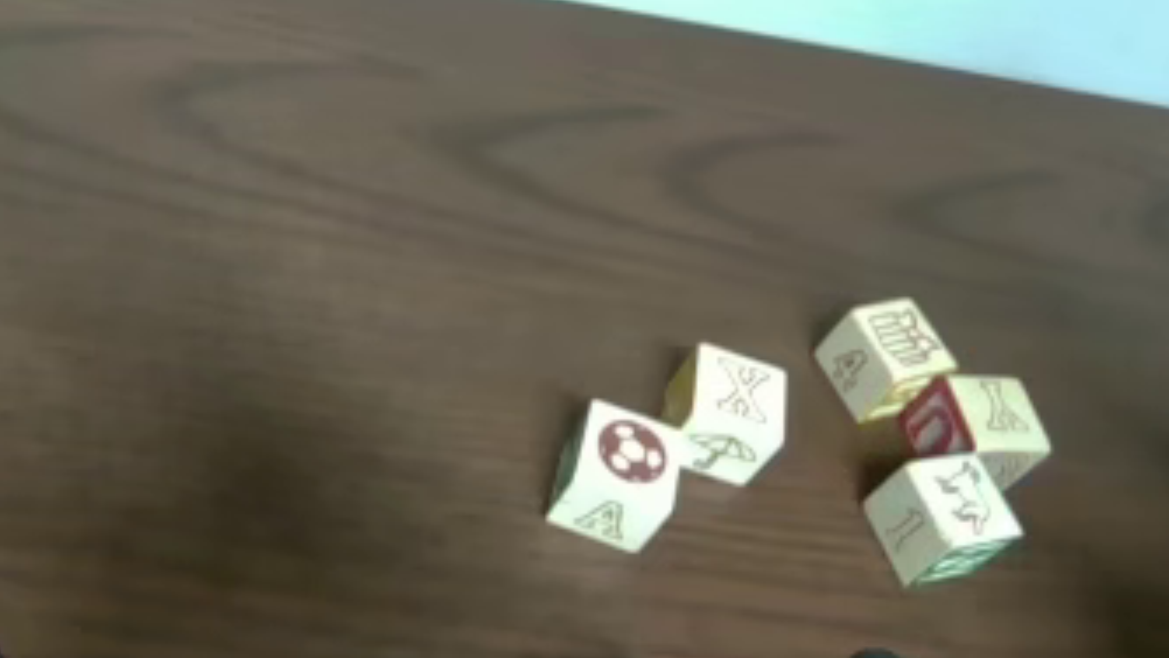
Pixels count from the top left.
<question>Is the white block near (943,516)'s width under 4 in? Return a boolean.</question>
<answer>True</answer>
